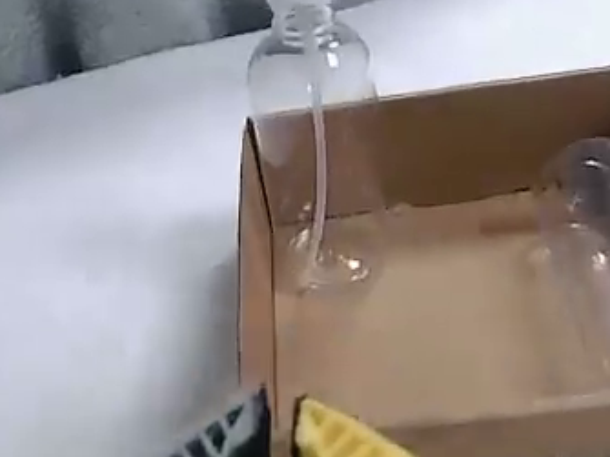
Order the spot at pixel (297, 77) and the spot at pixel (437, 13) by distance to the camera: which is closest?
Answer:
the spot at pixel (297, 77)
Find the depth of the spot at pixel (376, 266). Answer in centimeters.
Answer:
about 31.6 cm
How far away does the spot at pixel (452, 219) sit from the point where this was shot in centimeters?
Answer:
about 33.1 cm
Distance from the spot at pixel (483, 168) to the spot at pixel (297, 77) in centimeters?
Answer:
about 10.3 cm
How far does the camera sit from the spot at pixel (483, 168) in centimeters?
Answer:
about 32.8 cm
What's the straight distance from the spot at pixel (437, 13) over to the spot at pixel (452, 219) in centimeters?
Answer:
about 19.3 cm
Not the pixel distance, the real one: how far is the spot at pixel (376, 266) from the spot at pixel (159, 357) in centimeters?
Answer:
about 8.8 cm
